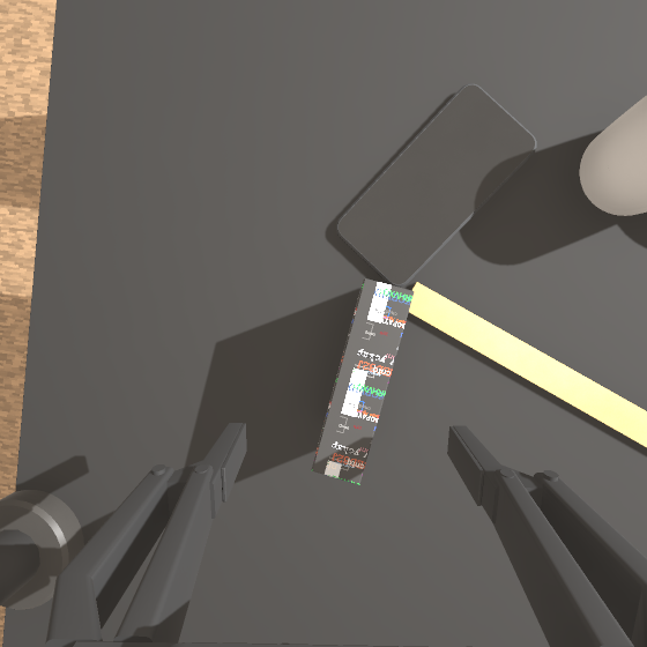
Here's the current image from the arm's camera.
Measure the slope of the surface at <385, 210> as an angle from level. 0°
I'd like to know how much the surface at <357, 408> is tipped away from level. 0°
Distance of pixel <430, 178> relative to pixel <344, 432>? 0.190m
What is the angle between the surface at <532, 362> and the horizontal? 0°
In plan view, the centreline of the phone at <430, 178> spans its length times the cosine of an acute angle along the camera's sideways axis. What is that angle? 46°
